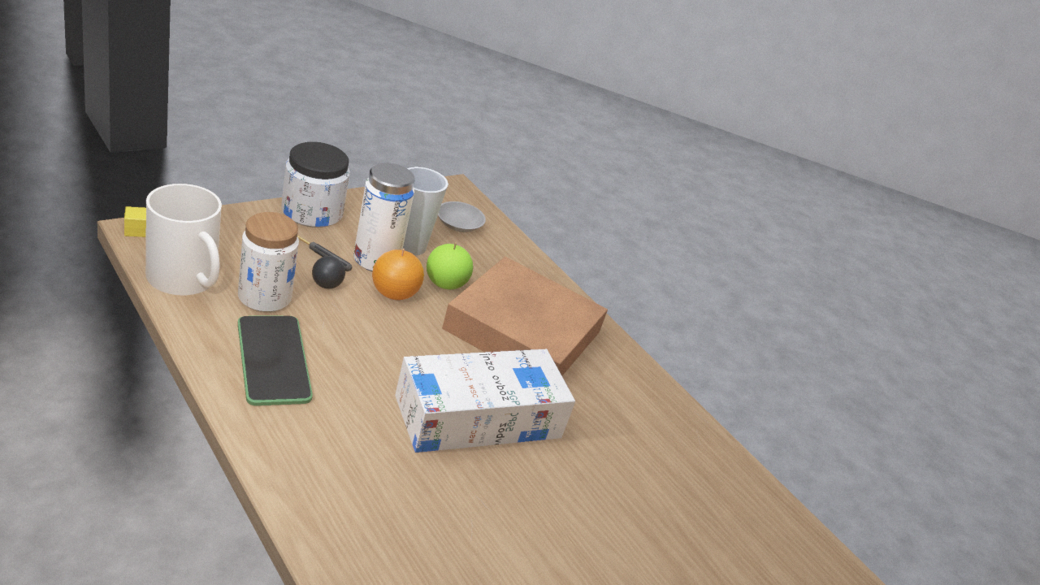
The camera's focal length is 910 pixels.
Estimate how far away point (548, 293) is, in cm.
123.5
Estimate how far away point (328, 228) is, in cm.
130.6
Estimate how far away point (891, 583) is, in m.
1.984
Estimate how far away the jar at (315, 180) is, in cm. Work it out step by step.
Real size ≈ 12.0 cm
Opposite edges: (309, 226), (321, 142)
Size in pixels = √((321 − 309)² + (226 − 142)²) = 85 px
Distance from the camera = focal length × real size ÷ size in pixels = 910 × 12.0 ÷ 85 = 128.5 cm
